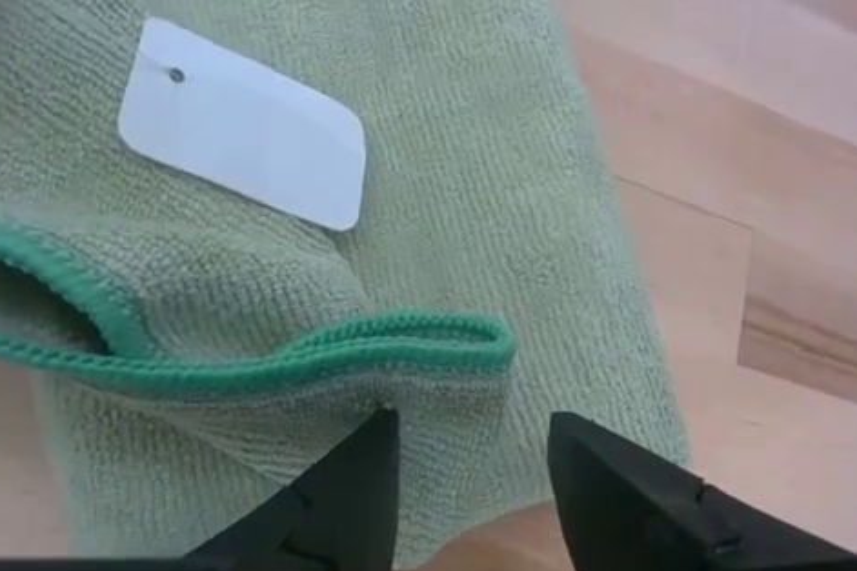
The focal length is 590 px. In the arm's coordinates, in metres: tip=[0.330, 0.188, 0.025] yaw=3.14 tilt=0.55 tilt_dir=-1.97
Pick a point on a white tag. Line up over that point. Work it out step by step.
White tag: pixel (242, 124)
Where the gripper would land: (448, 428)
Gap right in the picture ~ -0.045 m
Gap up in the picture ~ 0.067 m
Picture right, in the arm's axes = (cos(yaw), sin(yaw)) = (cos(3.14), sin(3.14)) = (-1.000, 0.002)
Picture up, in the arm's axes = (-sin(yaw), cos(yaw)) = (-0.002, -1.000)
Move = gap right * picture right + gap up * picture up = -0.045 * (-1.000, 0.002) + 0.067 * (-0.002, -1.000) = (0.045, -0.067) m
Target = tip + move = (0.330, 0.188) + (0.045, -0.067) = (0.375, 0.121) m
Distance to move = sqrt(0.045**2 + (-0.067)**2) = 0.081 m
Lined up already (within 0.02 m)? 0.081 >= 0.02, so no
